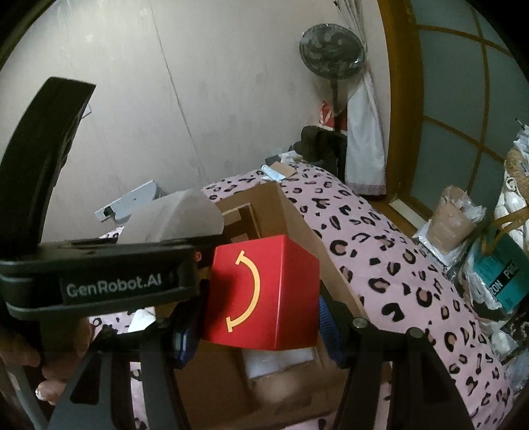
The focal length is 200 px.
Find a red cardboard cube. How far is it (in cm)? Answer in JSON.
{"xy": [264, 294], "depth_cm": 8.3}
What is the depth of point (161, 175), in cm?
110.7
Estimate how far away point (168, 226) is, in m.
0.106
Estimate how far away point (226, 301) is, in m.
0.091
